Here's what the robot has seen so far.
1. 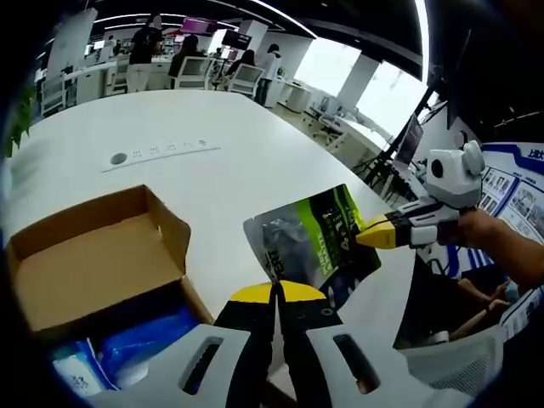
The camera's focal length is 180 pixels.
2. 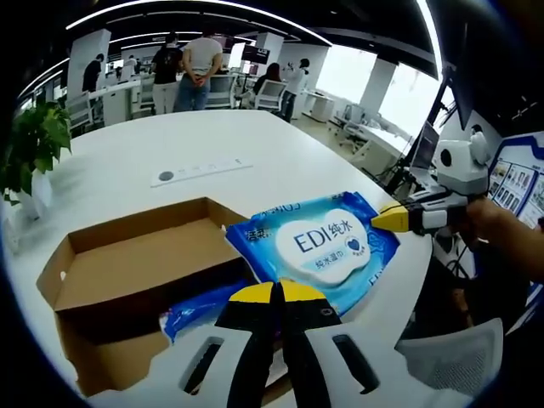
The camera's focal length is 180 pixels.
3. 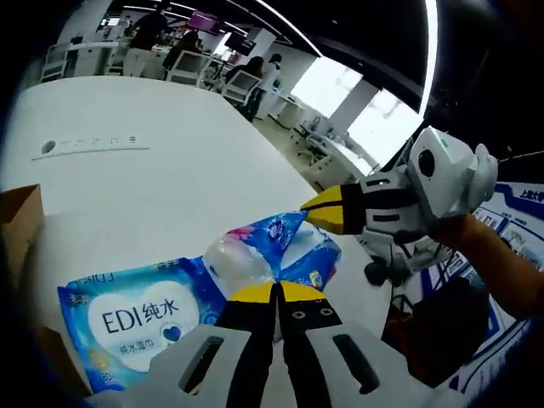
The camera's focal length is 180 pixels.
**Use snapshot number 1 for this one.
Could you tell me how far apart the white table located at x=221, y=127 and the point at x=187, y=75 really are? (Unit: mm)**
Around 2131 mm.

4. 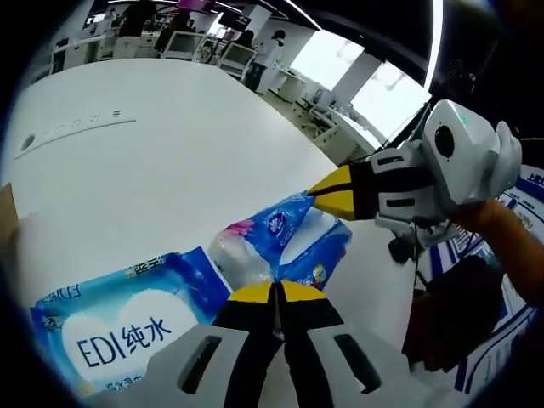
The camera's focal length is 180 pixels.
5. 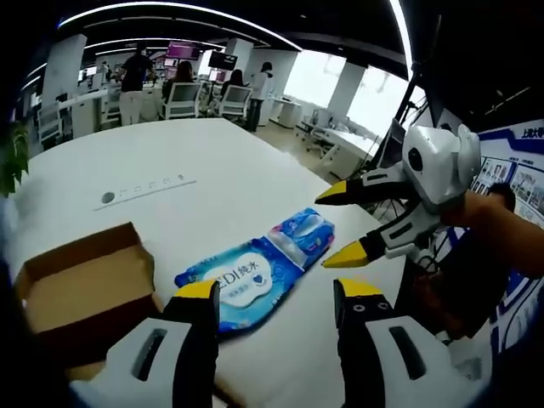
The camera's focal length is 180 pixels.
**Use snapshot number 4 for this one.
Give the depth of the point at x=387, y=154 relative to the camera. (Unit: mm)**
About 145 mm from the camera.

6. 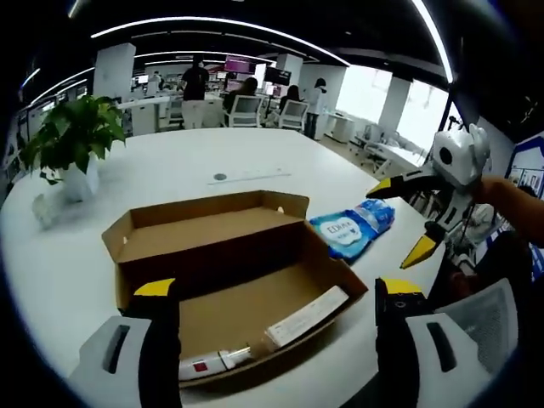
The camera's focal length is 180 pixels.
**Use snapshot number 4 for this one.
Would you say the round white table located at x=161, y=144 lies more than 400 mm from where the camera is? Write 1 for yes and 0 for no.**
0

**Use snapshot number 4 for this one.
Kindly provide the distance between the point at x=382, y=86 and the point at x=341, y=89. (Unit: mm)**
I get 1096 mm.

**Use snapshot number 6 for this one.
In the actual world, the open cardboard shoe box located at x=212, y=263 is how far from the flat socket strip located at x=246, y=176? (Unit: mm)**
About 359 mm.

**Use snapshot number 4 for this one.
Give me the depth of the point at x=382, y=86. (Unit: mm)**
Looks like 3182 mm.

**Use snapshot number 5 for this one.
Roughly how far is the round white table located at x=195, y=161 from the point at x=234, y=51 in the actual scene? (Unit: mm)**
Best guess: 6298 mm.

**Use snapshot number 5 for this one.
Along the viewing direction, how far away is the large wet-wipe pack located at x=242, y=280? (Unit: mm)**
It's 239 mm away.

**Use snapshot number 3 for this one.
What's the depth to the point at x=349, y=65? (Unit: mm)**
Roughly 3691 mm.

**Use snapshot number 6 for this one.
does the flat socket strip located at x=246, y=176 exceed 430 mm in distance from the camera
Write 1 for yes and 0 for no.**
1

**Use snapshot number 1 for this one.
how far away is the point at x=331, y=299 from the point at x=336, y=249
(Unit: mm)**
It comes to 56 mm.

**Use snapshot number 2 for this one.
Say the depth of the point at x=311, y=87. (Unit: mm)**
The camera is 4719 mm from the point at x=311, y=87.

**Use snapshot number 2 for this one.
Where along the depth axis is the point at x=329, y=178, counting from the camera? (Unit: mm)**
Approximately 574 mm.

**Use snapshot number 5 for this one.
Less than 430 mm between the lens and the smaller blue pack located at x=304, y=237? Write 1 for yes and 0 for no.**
1

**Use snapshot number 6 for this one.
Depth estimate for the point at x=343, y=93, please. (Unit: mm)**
Roughly 4659 mm.

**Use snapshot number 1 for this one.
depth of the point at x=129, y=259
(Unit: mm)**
Approximately 113 mm.

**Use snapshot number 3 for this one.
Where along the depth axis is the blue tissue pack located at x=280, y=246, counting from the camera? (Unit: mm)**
Depth: 134 mm.

